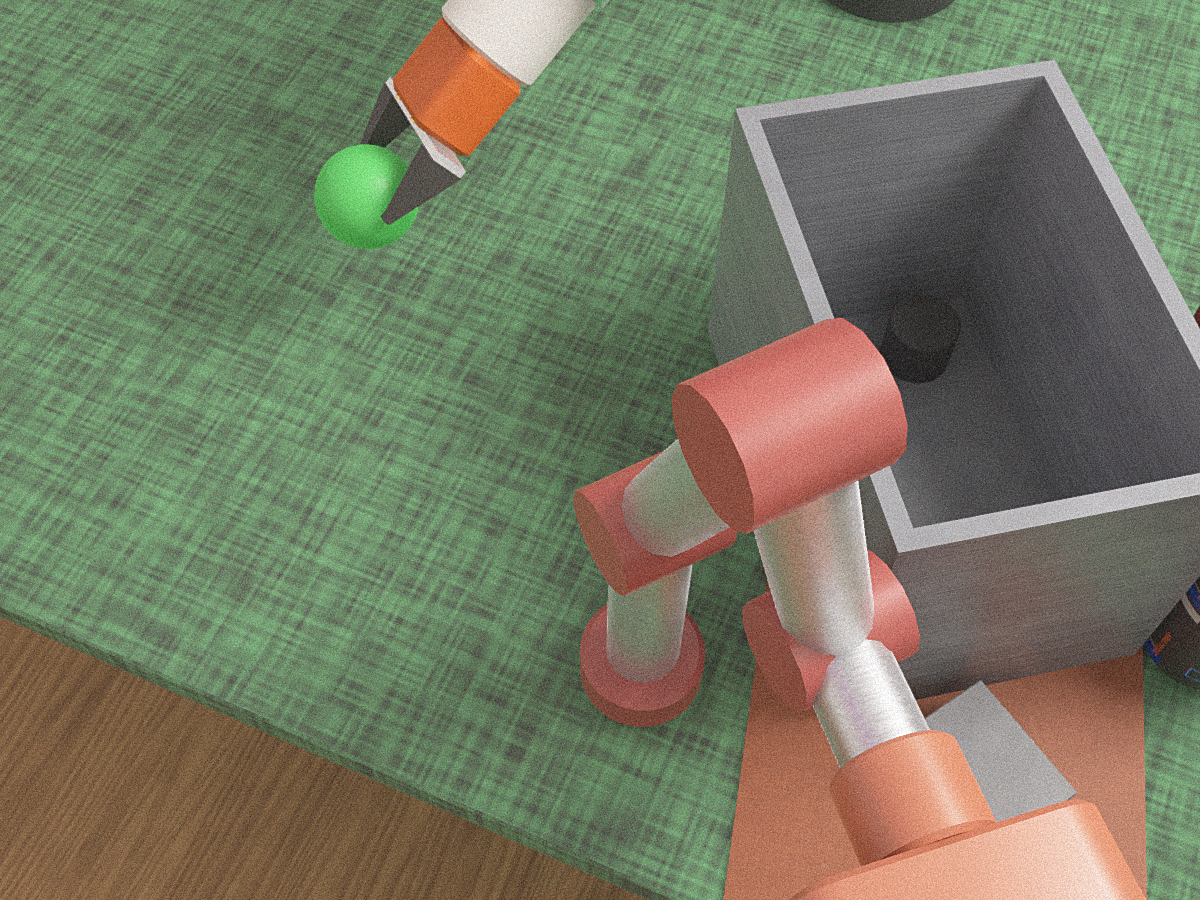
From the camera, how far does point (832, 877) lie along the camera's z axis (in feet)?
1.935

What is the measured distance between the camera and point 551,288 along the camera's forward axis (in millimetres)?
1047

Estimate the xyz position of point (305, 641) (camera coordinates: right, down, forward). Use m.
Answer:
(-0.186, 0.121, 0.899)

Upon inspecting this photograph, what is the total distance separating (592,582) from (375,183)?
28.8 centimetres

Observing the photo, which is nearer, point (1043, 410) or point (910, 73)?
point (1043, 410)

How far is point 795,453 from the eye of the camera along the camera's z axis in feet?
1.583

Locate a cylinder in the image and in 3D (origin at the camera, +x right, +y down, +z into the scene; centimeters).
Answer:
(920, 338), at (21.8, -7.6, 97.0)

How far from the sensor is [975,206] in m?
0.950

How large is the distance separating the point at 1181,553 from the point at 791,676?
0.824 ft

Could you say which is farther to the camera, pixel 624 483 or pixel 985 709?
pixel 985 709

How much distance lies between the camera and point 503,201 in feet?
3.576

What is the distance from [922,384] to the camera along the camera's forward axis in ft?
3.277

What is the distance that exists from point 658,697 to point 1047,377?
33.0 centimetres

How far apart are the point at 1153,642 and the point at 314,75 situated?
76.7 cm

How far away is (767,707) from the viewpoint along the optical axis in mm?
876

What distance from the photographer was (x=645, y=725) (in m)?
0.866

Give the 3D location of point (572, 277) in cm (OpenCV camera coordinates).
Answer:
(-2.0, -12.8, 105.2)

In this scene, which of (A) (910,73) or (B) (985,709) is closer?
(B) (985,709)
